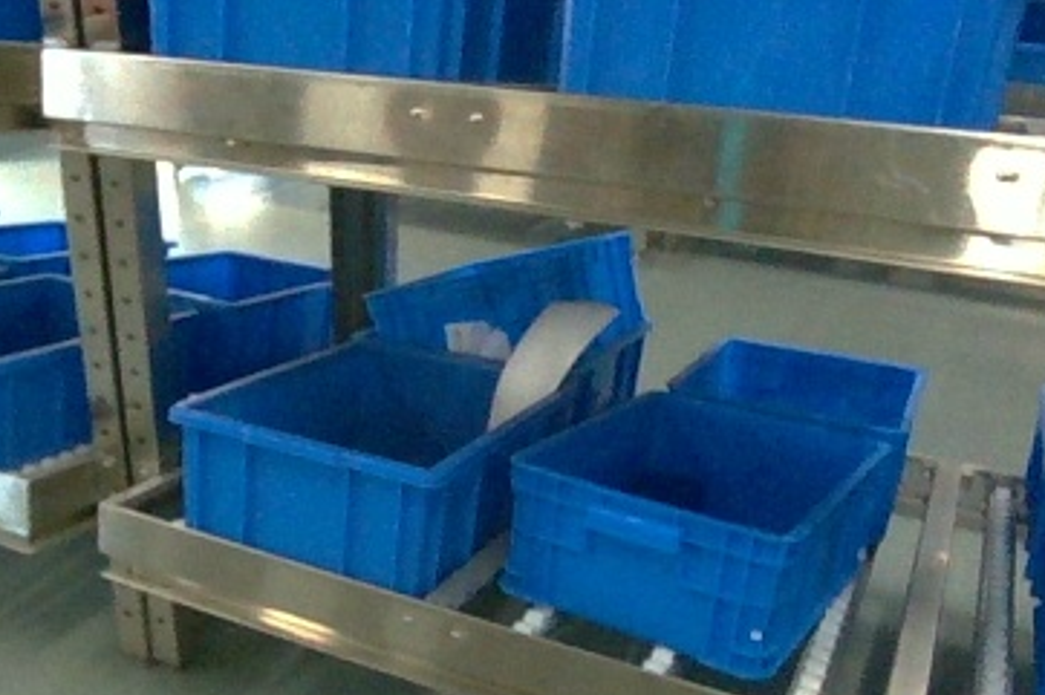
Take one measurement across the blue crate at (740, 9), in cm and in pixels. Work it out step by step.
Actual size ≈ 32.9 cm
Edges: (568, 6), (1021, 14)
Size in the image = sqrt((1021 - 568)^2 + (14 - 6)^2) = 453 px
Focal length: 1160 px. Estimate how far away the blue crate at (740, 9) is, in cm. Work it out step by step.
Distance = focal length * actual size / size in the image = 1160 * 32.9 / 453 = 84.2 cm
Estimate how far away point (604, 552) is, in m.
1.221
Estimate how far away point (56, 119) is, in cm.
125.4
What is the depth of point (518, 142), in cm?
97.0
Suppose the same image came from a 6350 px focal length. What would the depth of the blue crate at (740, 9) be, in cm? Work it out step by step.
Distance = focal length * actual size / size in the image = 6350 * 32.9 / 453 = 461.2 cm
